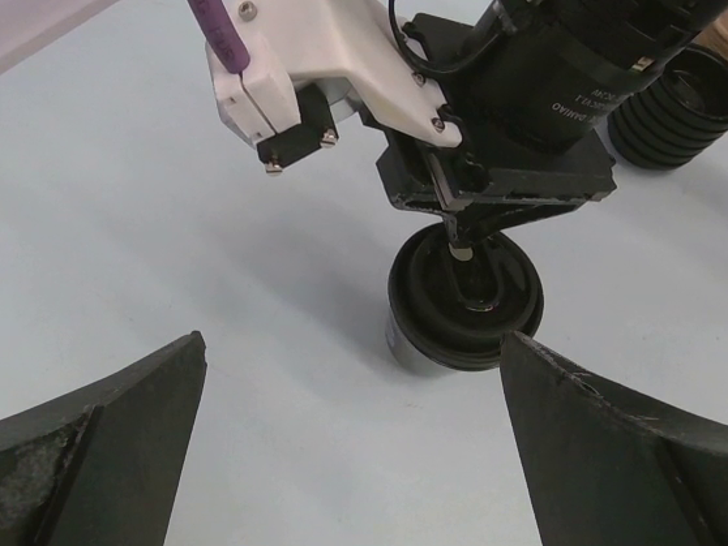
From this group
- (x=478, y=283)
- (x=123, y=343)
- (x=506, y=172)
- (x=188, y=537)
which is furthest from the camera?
(x=123, y=343)

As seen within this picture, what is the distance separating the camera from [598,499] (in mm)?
90

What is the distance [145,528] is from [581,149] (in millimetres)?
204

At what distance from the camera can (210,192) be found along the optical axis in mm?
415

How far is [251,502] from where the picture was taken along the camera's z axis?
320 mm

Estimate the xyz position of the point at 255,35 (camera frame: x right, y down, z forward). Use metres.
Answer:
(-0.034, -0.073, 0.158)

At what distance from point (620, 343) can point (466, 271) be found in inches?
7.58

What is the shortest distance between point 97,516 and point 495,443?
0.310m

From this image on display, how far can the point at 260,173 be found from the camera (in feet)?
1.403

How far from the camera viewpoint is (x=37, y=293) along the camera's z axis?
0.363 metres

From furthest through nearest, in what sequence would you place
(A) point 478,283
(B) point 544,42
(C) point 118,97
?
(C) point 118,97 → (A) point 478,283 → (B) point 544,42

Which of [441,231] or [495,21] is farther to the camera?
[441,231]

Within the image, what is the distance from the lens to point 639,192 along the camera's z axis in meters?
0.464

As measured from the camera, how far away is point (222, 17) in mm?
149

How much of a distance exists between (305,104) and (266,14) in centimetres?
2.9

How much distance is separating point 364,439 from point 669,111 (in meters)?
0.356

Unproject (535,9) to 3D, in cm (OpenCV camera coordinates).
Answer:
(5.4, -8.3, 16.2)

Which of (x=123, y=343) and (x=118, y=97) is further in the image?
(x=118, y=97)

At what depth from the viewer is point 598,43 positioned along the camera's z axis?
0.160 meters

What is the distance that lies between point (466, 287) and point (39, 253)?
1.034 ft

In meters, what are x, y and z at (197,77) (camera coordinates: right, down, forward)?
(-0.151, -0.178, 0.464)

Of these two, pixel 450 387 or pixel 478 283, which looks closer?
pixel 478 283

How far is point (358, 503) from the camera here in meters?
0.326
